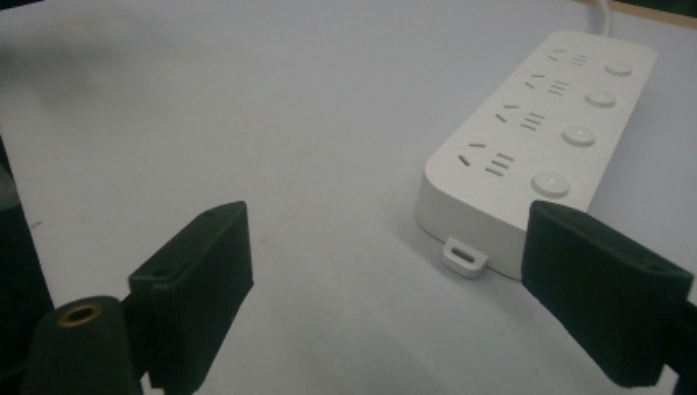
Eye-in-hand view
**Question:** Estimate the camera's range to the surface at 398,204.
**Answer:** 18.8 cm

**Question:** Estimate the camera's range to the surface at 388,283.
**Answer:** 15.6 cm

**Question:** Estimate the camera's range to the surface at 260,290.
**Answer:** 15.5 cm

